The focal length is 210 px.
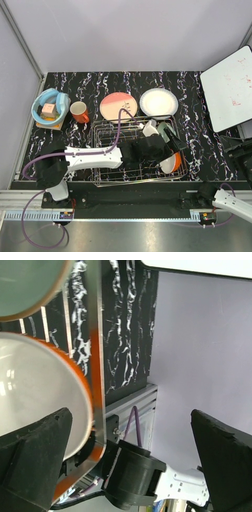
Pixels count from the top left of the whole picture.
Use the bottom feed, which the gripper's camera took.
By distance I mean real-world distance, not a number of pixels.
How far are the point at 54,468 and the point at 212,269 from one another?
1.358 ft

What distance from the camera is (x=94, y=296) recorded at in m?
0.172

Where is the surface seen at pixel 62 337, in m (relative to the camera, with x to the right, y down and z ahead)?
(-0.088, -0.067, 0.288)

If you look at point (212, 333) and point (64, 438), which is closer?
point (64, 438)

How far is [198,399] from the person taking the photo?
22.21 inches

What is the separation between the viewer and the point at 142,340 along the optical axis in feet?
1.574

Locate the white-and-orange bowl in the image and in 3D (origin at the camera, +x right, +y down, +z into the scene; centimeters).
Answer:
(12,391), at (-10.2, 0.5, 18.7)

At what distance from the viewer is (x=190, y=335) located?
1.725 feet

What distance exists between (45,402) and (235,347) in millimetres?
459

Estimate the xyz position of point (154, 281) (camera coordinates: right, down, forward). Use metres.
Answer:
(0.065, -0.240, 0.466)

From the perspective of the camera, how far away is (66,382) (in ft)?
0.529

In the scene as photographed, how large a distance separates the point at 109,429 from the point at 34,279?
33.9 cm

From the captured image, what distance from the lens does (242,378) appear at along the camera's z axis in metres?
0.491

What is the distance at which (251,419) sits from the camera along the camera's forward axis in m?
0.506

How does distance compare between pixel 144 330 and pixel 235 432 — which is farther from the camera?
pixel 144 330

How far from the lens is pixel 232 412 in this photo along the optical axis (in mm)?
524

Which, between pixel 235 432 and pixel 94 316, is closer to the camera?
pixel 235 432

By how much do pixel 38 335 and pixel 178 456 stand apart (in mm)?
561
